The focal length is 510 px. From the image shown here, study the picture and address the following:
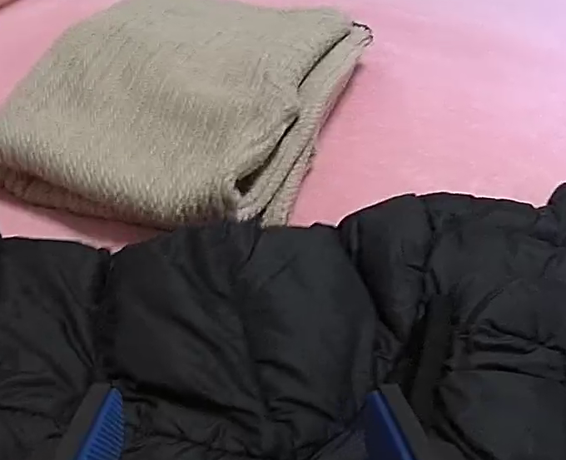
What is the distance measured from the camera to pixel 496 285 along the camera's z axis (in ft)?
0.745

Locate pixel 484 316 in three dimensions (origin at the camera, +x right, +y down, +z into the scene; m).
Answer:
(0.092, 0.038, 0.217)

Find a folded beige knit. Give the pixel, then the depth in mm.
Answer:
(168, 104), 340 mm

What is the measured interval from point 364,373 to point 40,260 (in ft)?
0.555

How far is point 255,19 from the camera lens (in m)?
0.440

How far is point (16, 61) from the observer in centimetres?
53.4

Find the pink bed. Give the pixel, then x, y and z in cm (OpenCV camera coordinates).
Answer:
(534, 54), at (32.2, -22.5, 56.4)

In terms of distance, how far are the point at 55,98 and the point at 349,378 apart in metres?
0.297

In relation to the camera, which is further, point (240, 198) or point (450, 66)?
point (450, 66)

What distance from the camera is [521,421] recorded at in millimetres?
181

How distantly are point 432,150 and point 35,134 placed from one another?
304mm

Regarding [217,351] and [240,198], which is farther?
[240,198]

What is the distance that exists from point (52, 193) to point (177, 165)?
103mm

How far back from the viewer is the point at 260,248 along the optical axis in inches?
9.39

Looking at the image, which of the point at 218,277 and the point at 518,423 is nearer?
the point at 518,423

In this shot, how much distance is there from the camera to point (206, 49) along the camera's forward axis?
38.7cm

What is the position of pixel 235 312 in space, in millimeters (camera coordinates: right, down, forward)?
(-20, 36, 218)

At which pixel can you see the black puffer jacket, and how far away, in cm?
(326, 354), 20.4 cm

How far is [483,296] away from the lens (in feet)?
0.735

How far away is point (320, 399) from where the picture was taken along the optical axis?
0.191m
